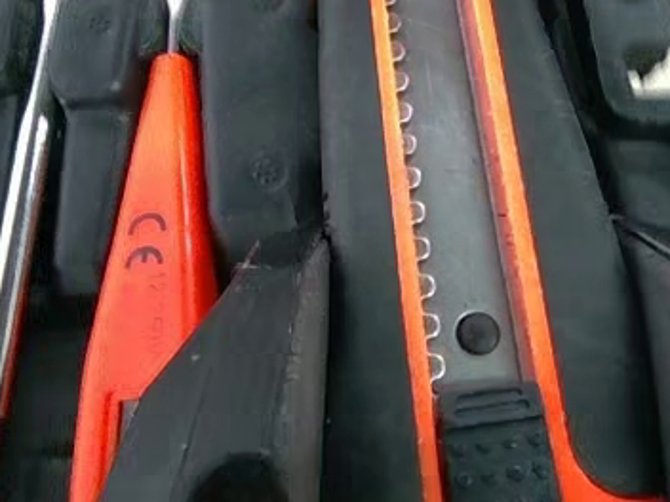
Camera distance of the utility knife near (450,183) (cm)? roughly 9.3 cm
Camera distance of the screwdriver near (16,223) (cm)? roughly 10.8 cm
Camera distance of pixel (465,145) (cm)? roughly 9.4 cm
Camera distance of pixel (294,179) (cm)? roughly 10.5 cm
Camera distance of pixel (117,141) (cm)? roughly 11.0 cm
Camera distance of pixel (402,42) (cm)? roughly 9.9 cm
